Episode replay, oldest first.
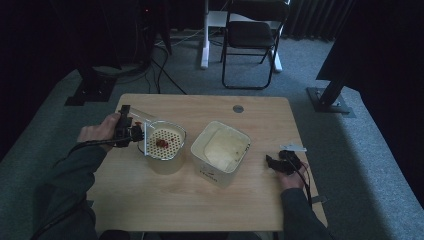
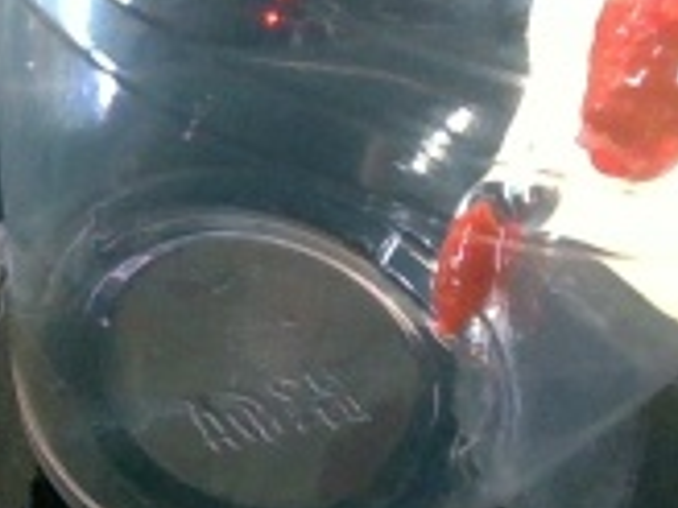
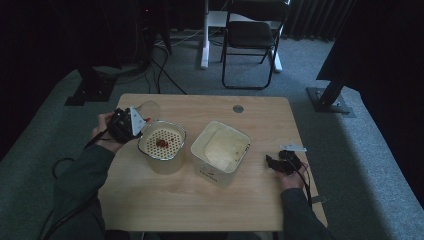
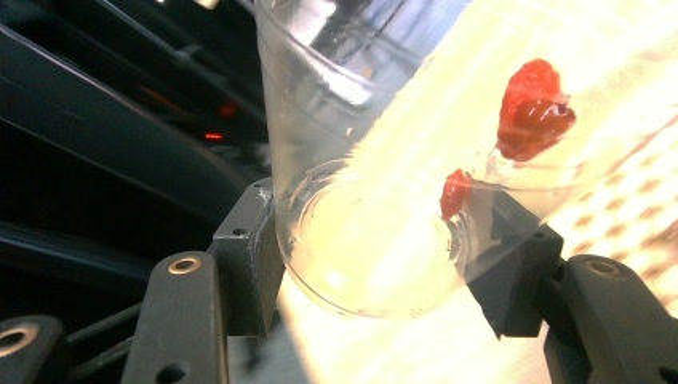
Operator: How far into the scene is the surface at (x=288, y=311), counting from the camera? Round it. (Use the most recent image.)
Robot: Close to 41 cm.
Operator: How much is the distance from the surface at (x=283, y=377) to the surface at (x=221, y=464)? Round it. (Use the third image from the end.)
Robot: I get 1 cm.
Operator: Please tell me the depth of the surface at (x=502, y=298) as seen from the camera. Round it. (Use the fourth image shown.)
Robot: It's 8 cm away.
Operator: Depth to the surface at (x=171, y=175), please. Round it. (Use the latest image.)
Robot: Roughly 119 cm from the viewpoint.
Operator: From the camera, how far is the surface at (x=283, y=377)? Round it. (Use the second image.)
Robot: 8 cm from the camera.
